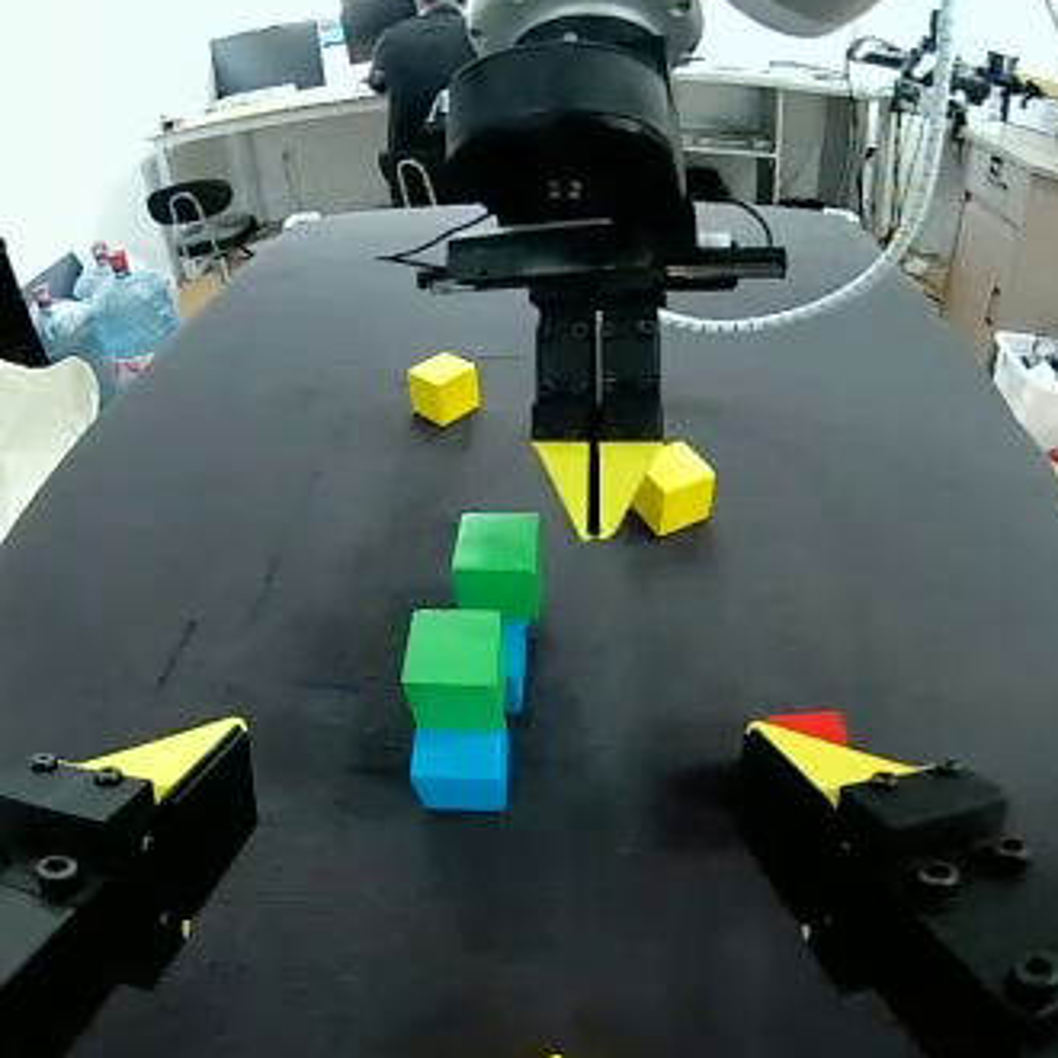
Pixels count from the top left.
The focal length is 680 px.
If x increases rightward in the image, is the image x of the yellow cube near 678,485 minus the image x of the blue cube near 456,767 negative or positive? positive
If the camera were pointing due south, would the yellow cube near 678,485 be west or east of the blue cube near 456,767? west
